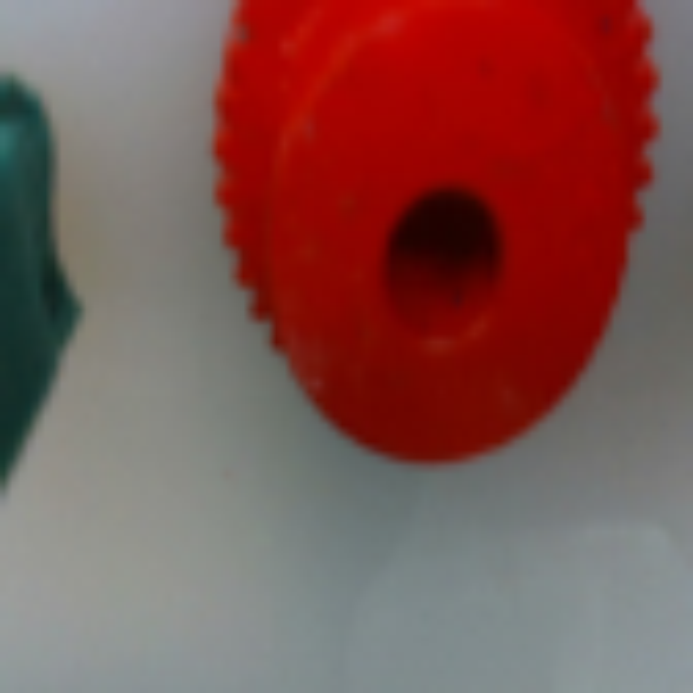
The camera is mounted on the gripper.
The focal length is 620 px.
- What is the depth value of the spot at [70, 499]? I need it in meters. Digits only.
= 0.257
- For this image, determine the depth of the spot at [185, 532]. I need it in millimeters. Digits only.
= 265
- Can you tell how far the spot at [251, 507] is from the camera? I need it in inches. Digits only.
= 10.2
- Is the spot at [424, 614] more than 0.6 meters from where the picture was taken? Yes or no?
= No.
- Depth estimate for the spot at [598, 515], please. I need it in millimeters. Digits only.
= 258
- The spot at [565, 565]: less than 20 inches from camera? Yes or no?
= Yes.
